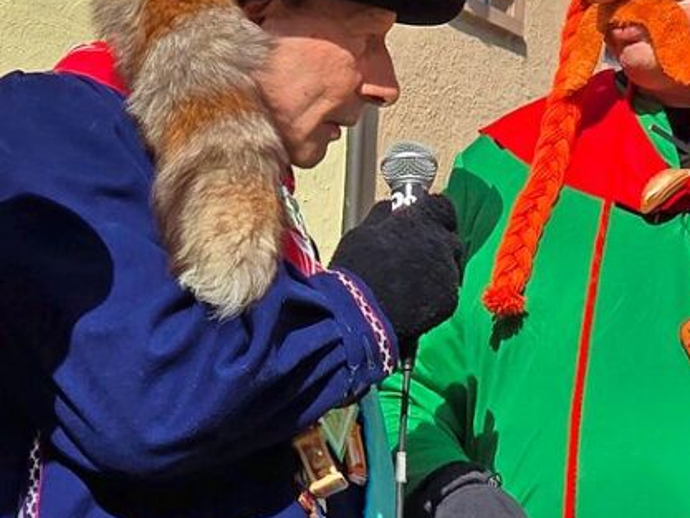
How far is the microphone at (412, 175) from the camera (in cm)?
684.3
